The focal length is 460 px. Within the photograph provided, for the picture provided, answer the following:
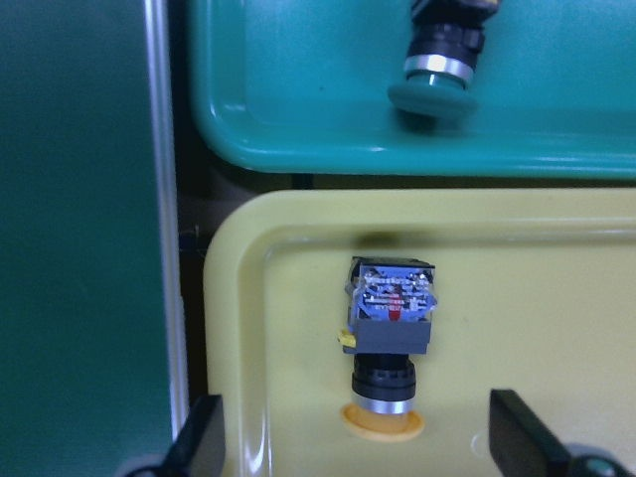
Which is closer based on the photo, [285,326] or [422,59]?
[422,59]

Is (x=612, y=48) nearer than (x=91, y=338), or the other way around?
(x=91, y=338)

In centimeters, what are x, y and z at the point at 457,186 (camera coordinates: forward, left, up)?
(20.8, -6.2, 2.4)

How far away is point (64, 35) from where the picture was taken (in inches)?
5.41

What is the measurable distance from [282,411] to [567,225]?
0.525 feet

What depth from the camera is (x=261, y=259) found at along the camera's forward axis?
0.688 feet

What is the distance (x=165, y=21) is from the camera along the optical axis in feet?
0.482

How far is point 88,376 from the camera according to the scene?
5.99 inches

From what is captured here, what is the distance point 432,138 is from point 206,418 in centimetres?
15.0

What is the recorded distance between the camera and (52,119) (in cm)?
14.0

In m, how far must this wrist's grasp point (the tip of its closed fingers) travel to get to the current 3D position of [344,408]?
0.069

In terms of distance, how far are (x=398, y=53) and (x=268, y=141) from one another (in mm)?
75

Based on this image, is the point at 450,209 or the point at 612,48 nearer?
the point at 450,209

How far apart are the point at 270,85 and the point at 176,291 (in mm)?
106

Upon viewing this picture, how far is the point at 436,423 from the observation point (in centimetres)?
23.9

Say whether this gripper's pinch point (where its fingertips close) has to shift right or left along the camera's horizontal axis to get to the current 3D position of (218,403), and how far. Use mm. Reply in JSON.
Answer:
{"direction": "left", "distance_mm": 43}

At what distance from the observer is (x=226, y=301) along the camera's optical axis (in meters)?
0.192

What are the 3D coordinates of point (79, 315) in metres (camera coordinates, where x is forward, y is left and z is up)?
(0.149, 0.078, -0.025)

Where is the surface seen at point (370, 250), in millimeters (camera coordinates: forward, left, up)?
(223, -24, -6)

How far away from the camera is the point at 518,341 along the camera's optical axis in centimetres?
23.5

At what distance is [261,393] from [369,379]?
0.178ft

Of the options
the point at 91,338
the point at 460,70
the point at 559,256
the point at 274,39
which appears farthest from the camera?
the point at 559,256

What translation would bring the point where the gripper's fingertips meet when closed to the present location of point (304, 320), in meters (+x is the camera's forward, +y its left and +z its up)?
(0.065, 0.019, 0.018)

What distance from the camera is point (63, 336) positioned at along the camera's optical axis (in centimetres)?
15.0

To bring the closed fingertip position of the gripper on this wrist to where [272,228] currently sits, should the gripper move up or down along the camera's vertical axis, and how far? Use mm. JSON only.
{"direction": "up", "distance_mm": 62}

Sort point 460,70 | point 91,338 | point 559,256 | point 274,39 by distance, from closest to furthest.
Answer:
point 91,338
point 460,70
point 274,39
point 559,256
